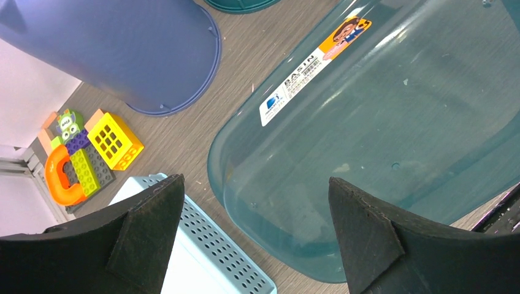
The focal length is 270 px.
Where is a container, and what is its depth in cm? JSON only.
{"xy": [138, 47], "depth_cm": 35.0}
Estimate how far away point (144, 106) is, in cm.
48.4
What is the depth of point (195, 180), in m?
0.467
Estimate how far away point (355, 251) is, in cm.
10.6
